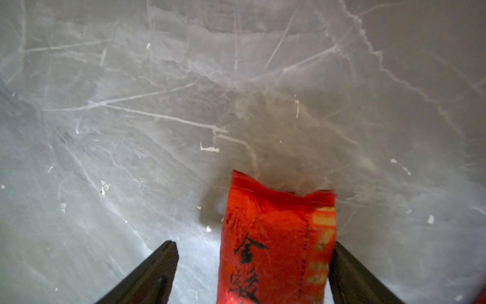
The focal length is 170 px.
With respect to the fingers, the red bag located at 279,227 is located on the right.
